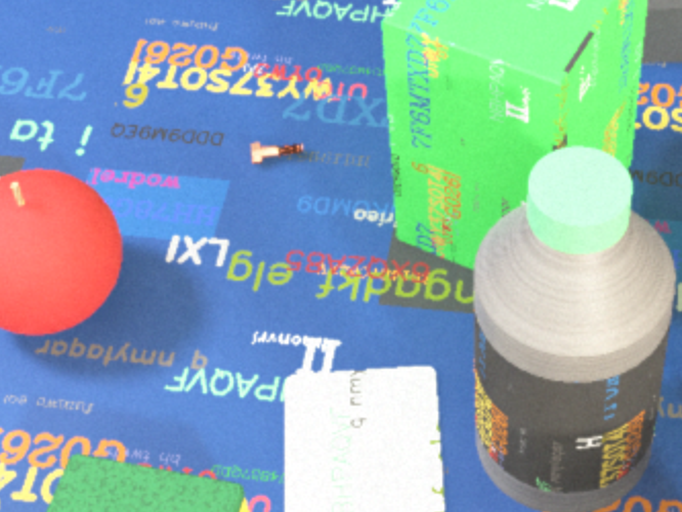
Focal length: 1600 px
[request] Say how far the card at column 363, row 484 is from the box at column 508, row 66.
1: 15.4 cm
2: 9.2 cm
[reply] 1
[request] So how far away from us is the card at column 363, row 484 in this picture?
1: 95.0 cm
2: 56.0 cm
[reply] 2
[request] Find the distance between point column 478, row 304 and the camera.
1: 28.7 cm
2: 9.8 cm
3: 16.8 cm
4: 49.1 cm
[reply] 4
